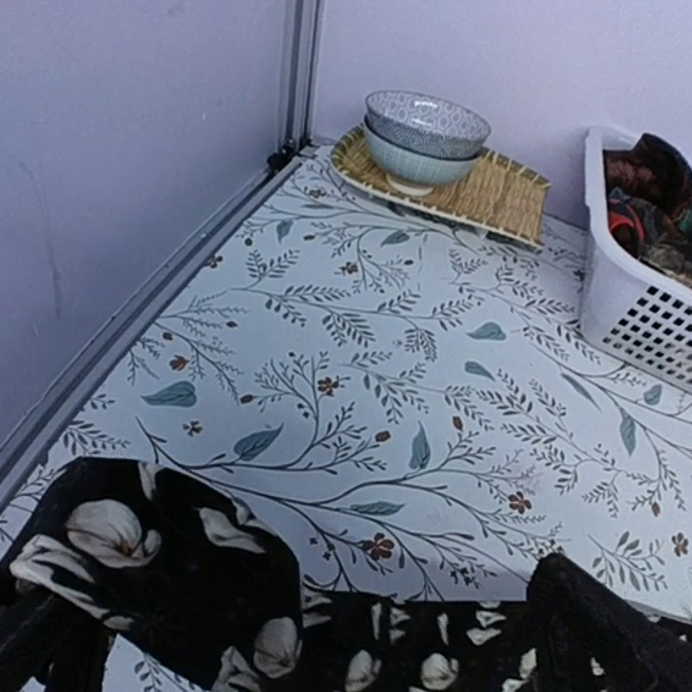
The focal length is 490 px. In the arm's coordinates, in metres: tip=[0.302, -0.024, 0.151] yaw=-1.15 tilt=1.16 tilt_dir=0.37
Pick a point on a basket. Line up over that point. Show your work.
Basket: at (643, 317)
Spot straight below the gripper: (287, 647)
Error right in the image ≈ 0.232 m
Error up in the image ≈ 0.178 m
Image right, in the arm's axes = (cos(yaw), sin(yaw)) = (cos(-1.15), sin(-1.15)) = (0.408, -0.913)
Image up, in the arm's axes = (-sin(yaw), cos(yaw)) = (0.913, 0.408)
Move = error right × image right + error up × image up = 0.232 × (0.408, -0.913) + 0.178 × (0.913, 0.408) = (0.257, -0.139) m
New position = tip + move = (0.302, -0.024) + (0.257, -0.139) = (0.559, -0.163) m
Distance to move = √(0.257² + (-0.139)²) = 0.292 m
Lined up to begin with (within 0.02 m)? 0.292 ≥ 0.02, so no
